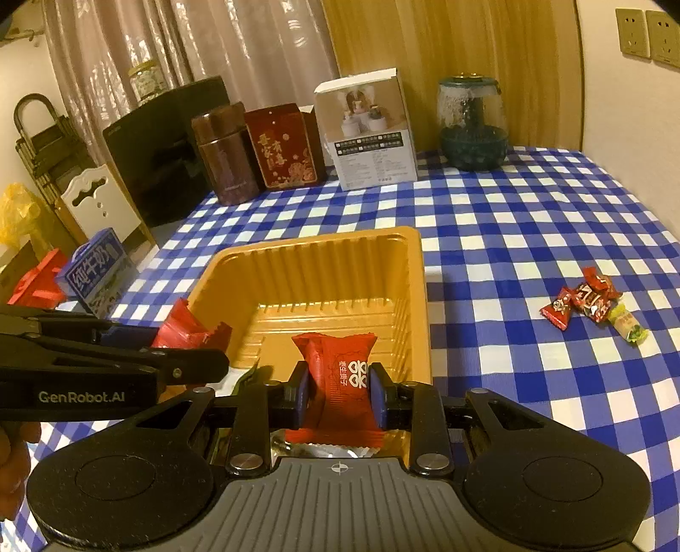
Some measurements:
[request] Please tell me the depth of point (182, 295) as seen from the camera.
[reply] About 39.6 cm.
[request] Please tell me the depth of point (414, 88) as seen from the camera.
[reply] About 49.6 cm.
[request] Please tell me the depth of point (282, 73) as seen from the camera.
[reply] About 119.8 cm.
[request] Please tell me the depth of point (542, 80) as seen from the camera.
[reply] About 42.2 cm.
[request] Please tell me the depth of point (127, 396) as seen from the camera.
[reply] About 8.8 cm.
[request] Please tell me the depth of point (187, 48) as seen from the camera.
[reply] About 105.8 cm.
